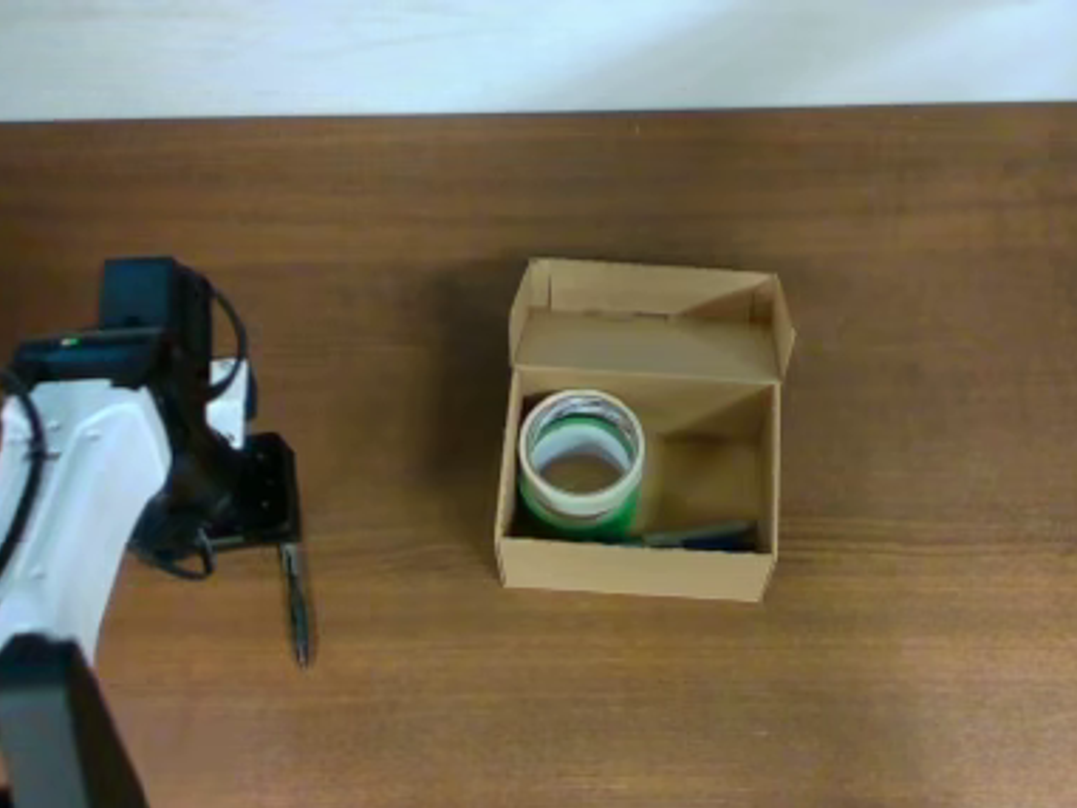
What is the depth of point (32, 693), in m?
0.449
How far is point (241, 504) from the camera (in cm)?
78.5
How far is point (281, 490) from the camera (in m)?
0.792
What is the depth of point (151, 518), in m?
0.789
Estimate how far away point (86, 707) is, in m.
0.466
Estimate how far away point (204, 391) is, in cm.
68.2
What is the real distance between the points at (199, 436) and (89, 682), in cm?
22.6
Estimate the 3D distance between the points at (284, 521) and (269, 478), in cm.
3.0
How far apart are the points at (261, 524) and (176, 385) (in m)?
0.168
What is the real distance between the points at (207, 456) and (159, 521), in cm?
9.2
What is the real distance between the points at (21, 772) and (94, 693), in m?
0.037
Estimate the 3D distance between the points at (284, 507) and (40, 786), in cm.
34.7
